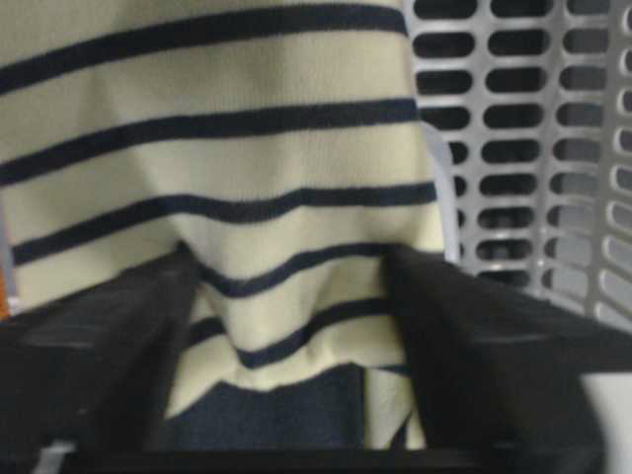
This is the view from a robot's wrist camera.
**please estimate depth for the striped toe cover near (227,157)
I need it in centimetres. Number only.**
13.8

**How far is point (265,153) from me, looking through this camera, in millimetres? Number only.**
136

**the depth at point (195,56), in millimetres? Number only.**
134

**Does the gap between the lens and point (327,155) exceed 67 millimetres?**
yes

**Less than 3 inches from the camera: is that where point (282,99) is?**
no

